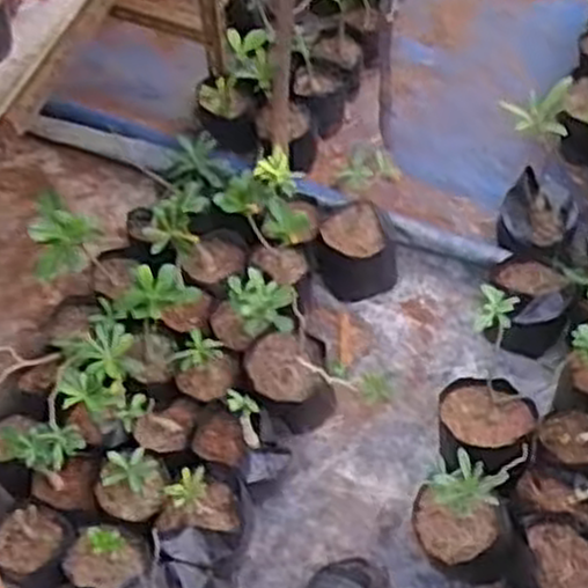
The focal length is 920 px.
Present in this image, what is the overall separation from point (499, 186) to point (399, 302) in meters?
0.397

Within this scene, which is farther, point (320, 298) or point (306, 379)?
point (320, 298)

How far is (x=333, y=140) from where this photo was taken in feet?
6.684

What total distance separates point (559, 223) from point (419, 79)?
52.4 centimetres

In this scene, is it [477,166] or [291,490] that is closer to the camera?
[291,490]

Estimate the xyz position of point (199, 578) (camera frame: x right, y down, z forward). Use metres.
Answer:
(-0.151, 0.454, 1.446)

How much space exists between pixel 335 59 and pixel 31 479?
1055 millimetres

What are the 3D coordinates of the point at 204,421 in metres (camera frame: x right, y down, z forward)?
(-0.154, 0.220, 1.570)

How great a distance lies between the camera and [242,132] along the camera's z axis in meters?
1.911

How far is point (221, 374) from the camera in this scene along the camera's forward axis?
160.6cm

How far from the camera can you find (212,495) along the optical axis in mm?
1486

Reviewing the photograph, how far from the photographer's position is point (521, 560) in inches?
55.79

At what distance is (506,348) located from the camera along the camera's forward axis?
1712 mm

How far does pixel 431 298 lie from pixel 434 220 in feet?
0.586

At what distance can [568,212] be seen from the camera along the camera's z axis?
5.747ft

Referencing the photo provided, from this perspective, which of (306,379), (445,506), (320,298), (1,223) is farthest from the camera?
(1,223)

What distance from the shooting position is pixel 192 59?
1976 mm

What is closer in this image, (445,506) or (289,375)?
(445,506)

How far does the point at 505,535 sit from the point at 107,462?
648mm

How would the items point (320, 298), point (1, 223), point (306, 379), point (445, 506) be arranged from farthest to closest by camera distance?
1. point (1, 223)
2. point (320, 298)
3. point (306, 379)
4. point (445, 506)

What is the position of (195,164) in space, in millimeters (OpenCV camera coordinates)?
(-193, -252, 1819)

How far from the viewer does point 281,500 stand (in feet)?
5.289

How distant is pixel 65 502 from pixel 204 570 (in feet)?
0.855
